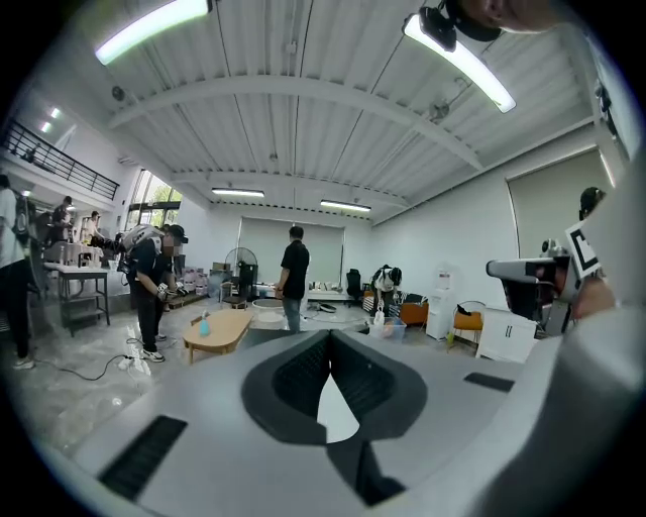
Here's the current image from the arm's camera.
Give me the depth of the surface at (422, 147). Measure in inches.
I'd estimate 66.2 inches.
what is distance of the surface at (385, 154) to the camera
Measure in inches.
78.2 inches.
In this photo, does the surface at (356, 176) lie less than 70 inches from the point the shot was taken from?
Nope
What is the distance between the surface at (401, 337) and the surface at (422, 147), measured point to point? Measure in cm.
About 289.1 centimeters.
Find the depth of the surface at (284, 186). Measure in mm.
Approximately 2800 millimeters.
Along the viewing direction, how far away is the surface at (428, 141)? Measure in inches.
60.8 inches.
